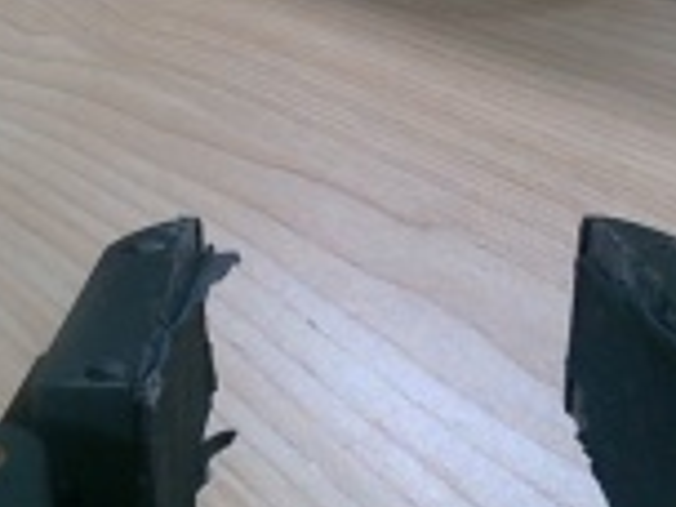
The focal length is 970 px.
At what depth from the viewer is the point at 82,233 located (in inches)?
9.92

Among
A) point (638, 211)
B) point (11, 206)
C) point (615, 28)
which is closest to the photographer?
point (638, 211)

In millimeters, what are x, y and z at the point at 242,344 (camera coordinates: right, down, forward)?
(-21, 20, 217)

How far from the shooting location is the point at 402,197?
0.748 feet

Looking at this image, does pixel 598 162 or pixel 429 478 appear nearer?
pixel 429 478

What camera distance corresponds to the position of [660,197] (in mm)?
208

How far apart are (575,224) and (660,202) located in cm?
1.8

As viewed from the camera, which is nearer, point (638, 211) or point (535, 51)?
point (638, 211)

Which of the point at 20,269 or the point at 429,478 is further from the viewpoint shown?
the point at 20,269

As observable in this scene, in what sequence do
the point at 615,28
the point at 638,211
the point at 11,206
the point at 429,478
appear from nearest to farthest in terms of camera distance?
the point at 429,478
the point at 638,211
the point at 615,28
the point at 11,206

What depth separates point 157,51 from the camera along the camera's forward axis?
286mm

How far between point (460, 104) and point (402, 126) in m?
0.015

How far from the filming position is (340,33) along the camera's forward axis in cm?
26.9

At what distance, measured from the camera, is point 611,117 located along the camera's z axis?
0.224 m

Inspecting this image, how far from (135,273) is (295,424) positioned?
0.383 feet

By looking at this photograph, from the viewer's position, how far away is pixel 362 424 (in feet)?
0.647

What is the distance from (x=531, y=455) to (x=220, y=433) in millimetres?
64

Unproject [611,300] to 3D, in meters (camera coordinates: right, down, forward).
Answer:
(0.026, 0.004, 0.092)

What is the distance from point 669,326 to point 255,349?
14.2 centimetres

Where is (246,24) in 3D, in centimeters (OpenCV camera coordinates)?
(-2.7, -6.7, 28.2)

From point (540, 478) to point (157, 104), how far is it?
0.153 meters

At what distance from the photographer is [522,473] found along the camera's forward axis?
0.597 feet

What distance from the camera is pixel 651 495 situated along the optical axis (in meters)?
0.086
